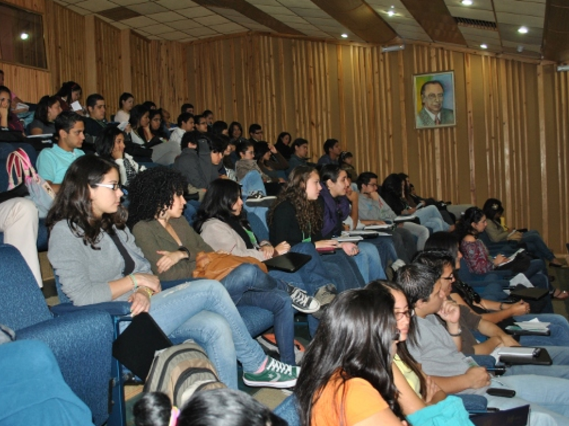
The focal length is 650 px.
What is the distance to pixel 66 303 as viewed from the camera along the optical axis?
8.72ft

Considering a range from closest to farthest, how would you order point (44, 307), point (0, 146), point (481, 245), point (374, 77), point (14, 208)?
1. point (44, 307)
2. point (14, 208)
3. point (0, 146)
4. point (481, 245)
5. point (374, 77)

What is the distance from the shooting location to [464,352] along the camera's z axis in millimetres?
3468

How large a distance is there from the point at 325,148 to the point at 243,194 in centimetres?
391

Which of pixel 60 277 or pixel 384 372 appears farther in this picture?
pixel 60 277

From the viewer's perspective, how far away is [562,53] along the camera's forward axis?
27.9 ft

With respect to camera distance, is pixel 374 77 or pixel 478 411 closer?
pixel 478 411

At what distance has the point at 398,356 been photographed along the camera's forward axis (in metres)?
2.48

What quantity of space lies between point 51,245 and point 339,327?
1.35 m

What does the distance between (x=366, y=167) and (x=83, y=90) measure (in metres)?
4.55

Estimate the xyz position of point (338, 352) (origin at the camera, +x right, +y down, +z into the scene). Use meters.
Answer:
(0.16, 0.41, 1.93)

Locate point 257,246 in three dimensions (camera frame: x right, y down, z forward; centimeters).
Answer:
(-18, 22, 428)

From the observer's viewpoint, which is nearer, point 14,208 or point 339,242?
point 14,208

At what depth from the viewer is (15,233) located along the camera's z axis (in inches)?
124

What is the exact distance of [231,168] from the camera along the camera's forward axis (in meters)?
7.62

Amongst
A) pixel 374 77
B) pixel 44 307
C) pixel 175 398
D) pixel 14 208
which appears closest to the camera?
pixel 175 398

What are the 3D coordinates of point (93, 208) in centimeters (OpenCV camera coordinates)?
(-84, -2, 282)

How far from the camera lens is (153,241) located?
132 inches

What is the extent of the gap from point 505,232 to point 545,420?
19.1 ft

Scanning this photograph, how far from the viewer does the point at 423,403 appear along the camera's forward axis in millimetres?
2172

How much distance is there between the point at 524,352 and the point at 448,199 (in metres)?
6.92

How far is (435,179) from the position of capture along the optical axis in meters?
10.2

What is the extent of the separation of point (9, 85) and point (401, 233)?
478 cm
